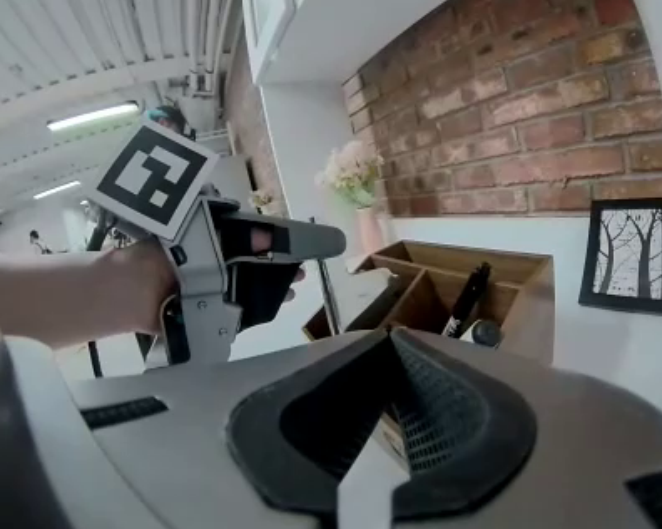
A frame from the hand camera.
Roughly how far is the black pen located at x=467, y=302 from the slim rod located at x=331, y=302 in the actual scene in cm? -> Straight line: 11.9 centimetres.
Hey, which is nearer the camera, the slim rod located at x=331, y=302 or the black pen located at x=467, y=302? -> Going with the black pen.
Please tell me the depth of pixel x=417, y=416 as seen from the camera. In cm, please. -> 9.2 centimetres or so.
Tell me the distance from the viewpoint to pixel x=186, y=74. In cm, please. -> Maybe 238.4 centimetres.
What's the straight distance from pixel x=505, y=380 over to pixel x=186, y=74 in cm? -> Somewhere around 368.4 centimetres.
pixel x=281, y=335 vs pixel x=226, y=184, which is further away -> Pixel x=226, y=184, it's more distant.
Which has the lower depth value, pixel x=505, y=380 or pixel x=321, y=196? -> Pixel x=505, y=380 is nearer.
